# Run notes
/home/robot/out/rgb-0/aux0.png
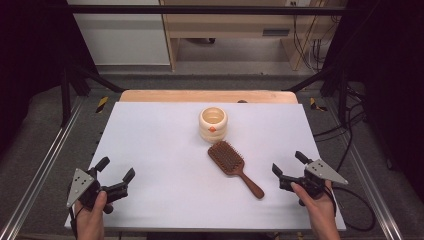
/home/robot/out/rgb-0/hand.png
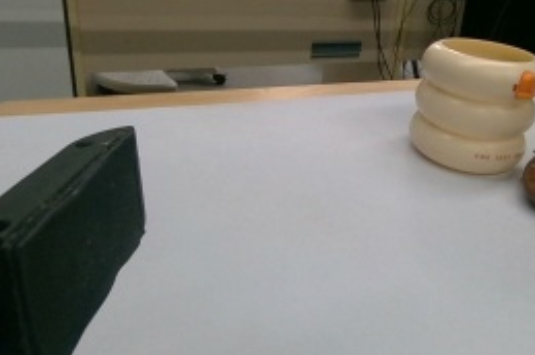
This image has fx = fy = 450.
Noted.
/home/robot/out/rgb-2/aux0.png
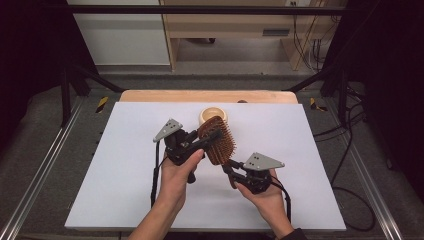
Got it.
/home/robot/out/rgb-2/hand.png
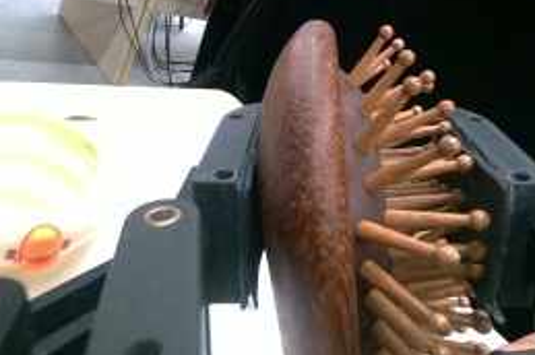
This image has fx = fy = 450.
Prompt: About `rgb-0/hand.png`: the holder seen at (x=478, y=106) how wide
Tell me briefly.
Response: About 3.8 inches.

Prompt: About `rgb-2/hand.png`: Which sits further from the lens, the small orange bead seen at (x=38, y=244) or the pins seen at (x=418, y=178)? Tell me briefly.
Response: It's the small orange bead.

